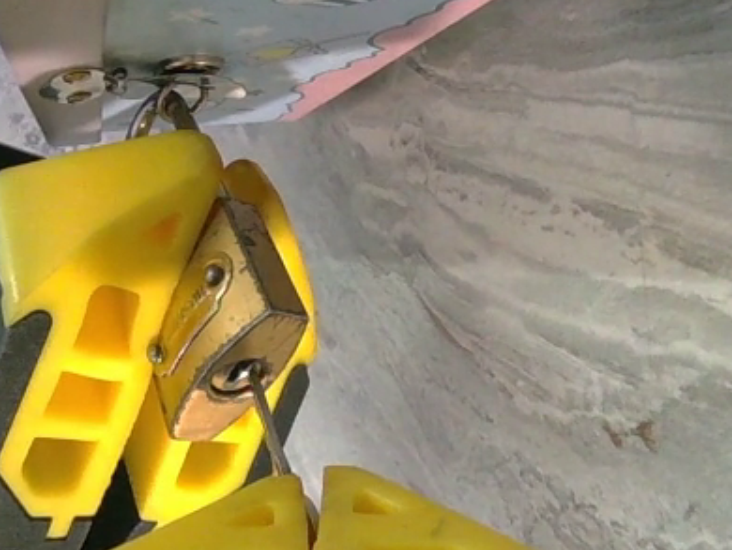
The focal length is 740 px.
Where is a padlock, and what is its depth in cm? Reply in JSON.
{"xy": [235, 325], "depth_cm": 10.4}
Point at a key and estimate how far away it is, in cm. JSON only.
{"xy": [267, 434], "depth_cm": 11.1}
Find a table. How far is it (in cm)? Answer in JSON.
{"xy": [676, 252], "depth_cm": 9.6}
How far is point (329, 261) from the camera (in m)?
0.242
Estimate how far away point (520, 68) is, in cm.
12.3
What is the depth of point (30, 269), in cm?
10.7
